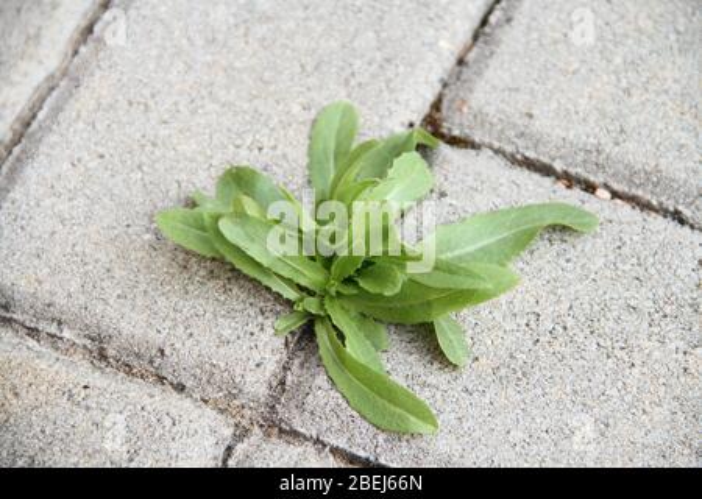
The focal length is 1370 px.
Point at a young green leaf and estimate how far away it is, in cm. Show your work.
Location: (423, 301)
Opposite edges: (348, 306), (515, 284)
Apparent size = √((515 − 348)² + (306 − 284)²) = 168 px
True size ≈ 6.5 cm
Distance from the camera = focal length × true size / apparent size = 1370 × 6.5 / 168 = 53.0 cm
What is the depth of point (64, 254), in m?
0.566
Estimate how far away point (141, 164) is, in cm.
59.4
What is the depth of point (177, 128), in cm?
60.7
